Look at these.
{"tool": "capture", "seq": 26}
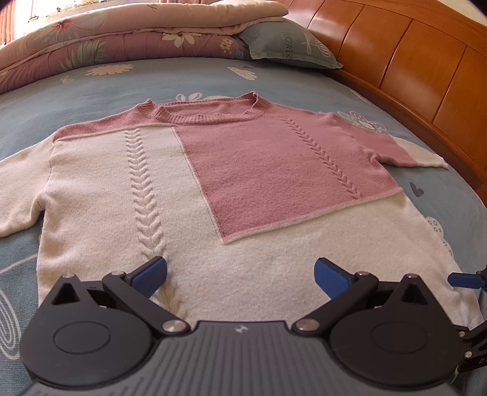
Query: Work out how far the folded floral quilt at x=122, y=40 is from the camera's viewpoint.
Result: Roughly 535 millimetres
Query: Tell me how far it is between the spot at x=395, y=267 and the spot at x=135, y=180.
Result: Roughly 272 millimetres
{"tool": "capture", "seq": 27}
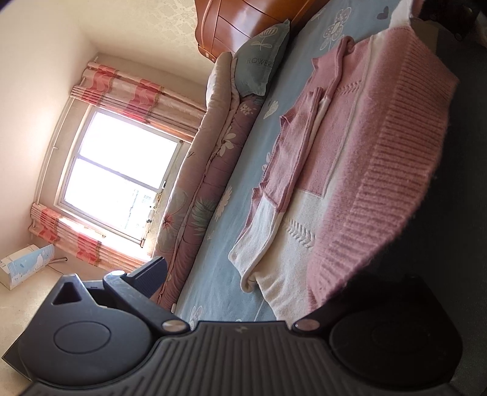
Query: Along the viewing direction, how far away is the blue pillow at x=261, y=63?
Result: Roughly 822 millimetres
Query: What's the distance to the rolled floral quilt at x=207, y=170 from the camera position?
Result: Roughly 1014 millimetres
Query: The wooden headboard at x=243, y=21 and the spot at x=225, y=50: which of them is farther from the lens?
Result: The spot at x=225, y=50
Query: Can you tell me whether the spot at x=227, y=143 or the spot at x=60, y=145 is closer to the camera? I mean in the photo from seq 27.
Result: The spot at x=227, y=143
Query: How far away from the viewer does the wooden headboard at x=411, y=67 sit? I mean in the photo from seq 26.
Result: Roughly 534 millimetres
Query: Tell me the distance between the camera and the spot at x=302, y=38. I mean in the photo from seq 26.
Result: Roughly 702 millimetres
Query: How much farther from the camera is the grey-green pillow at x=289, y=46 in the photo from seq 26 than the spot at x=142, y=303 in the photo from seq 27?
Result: 613 millimetres
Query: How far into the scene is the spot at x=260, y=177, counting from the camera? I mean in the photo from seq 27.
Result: Roughly 562 millimetres
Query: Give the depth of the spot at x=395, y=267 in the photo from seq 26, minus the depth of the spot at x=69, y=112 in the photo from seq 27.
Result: -1900 millimetres
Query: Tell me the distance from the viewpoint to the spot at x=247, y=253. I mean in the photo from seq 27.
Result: Roughly 407 millimetres
